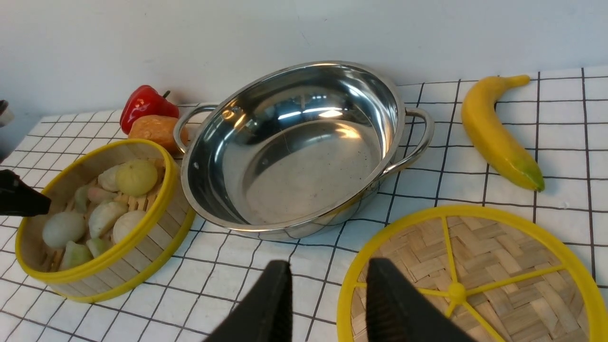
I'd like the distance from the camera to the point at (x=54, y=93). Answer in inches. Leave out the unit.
33.8
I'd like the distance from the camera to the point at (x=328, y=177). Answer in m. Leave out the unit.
0.549
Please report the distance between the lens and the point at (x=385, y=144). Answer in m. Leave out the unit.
0.507
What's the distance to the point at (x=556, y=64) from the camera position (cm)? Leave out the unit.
54.1
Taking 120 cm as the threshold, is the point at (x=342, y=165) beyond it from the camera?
Nope
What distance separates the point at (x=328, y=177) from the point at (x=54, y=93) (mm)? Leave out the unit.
638
